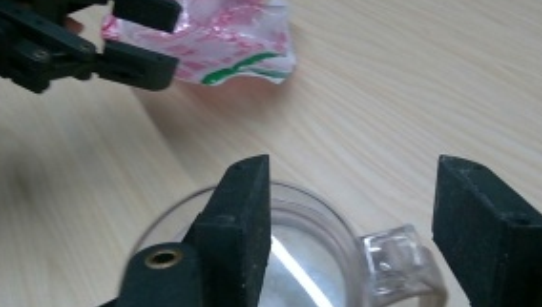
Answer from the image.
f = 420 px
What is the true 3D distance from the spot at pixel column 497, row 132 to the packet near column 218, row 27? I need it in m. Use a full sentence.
A straight line from the spot at pixel column 497, row 132 to the packet near column 218, row 27 would be 0.232 metres long.
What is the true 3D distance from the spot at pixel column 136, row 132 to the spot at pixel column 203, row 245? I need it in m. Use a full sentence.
A straight line from the spot at pixel column 136, row 132 to the spot at pixel column 203, row 245 would be 0.282 metres long.
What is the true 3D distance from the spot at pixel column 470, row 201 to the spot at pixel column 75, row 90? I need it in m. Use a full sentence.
A straight line from the spot at pixel column 470, row 201 to the spot at pixel column 75, row 90 would be 0.379 metres long.
